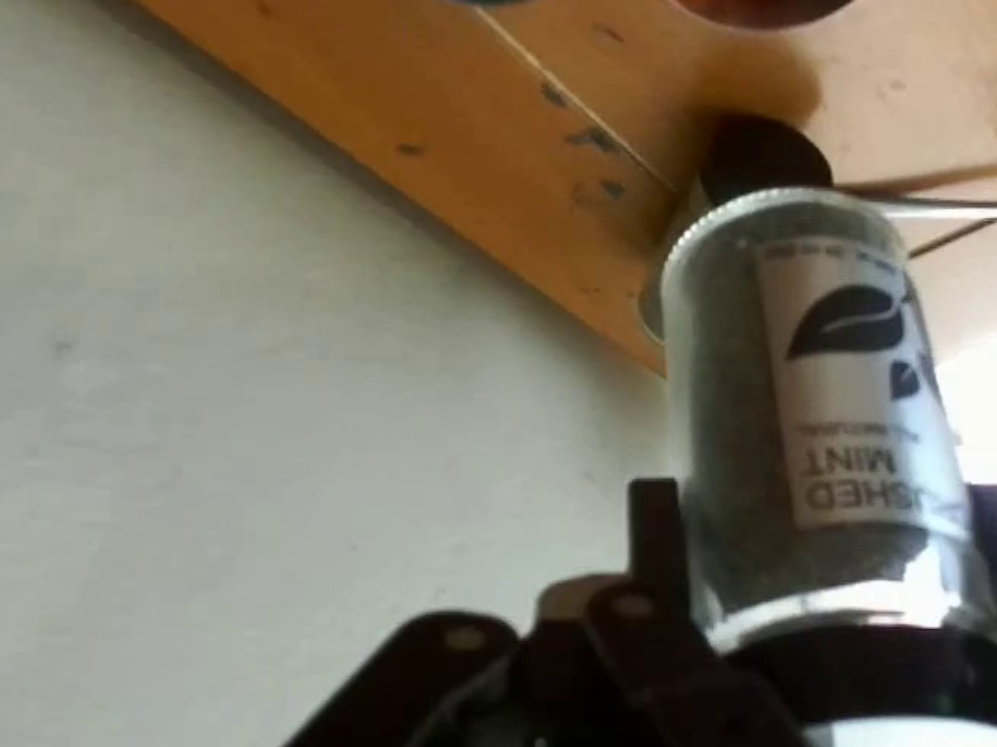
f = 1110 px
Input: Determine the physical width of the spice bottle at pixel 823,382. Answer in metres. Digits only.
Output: 0.037
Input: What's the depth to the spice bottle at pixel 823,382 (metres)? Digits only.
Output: 0.148
